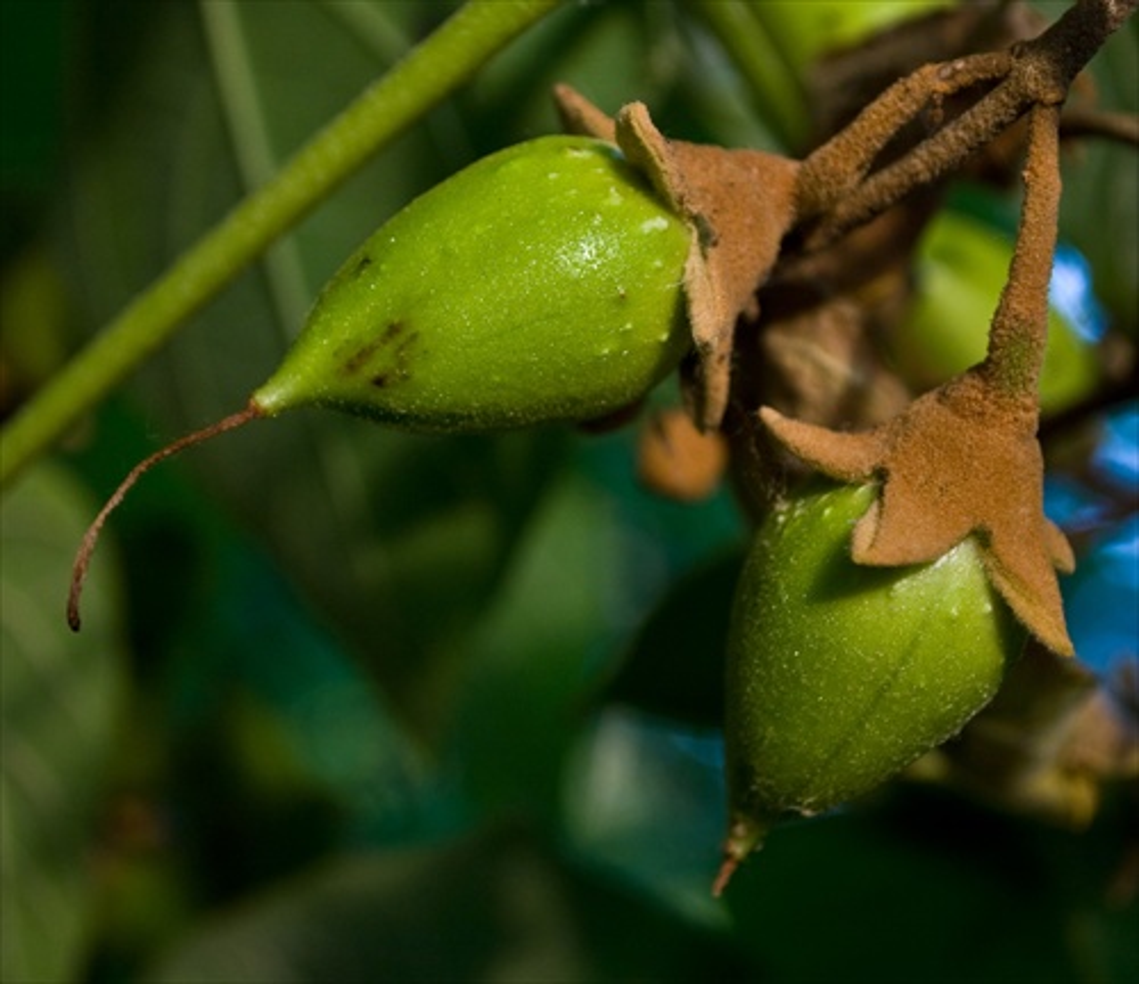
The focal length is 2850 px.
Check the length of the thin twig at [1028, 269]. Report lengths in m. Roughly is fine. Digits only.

0.02

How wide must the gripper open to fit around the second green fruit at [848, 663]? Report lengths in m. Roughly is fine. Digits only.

0.02

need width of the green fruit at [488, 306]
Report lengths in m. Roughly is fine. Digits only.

0.02

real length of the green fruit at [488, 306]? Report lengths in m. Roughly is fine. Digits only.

0.05

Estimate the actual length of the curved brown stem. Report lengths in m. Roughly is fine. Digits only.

0.02

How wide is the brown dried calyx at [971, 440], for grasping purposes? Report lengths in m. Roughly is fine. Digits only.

0.02

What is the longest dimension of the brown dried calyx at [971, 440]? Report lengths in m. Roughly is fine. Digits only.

0.03

